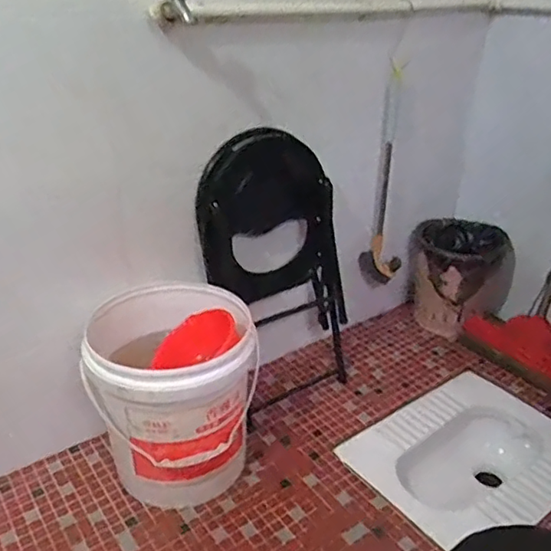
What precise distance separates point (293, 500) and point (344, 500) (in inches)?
3.99

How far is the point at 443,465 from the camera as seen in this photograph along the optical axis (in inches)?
54.45

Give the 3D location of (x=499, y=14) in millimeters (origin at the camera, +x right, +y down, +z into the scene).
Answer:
(510, -595, 1295)

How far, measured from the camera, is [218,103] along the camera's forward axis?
44.21 inches

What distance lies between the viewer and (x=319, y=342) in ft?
5.136

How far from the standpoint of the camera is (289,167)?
123.3 centimetres

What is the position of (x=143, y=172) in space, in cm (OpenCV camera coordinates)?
(-25.6, -20.1, 110.4)

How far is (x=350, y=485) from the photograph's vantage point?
1151mm

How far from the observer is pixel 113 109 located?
1033mm

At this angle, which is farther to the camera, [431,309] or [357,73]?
[431,309]

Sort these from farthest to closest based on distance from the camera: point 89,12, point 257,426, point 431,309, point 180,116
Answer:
1. point 431,309
2. point 257,426
3. point 180,116
4. point 89,12

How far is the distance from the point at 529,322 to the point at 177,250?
0.873 metres

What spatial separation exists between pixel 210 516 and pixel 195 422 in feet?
0.720

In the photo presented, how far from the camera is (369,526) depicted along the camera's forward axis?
1.056 metres

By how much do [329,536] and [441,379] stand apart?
55.5 cm

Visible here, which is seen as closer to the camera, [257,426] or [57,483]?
[57,483]

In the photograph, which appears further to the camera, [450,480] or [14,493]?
[450,480]

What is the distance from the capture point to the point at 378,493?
44.50 inches

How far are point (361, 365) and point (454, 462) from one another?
333 mm

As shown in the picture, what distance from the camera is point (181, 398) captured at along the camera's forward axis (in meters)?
0.986

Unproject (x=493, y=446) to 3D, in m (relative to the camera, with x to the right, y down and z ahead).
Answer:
(0.533, 0.418, 1.362)

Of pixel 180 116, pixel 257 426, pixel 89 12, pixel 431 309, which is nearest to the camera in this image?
pixel 89 12

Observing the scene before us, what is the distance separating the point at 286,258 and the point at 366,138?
352mm
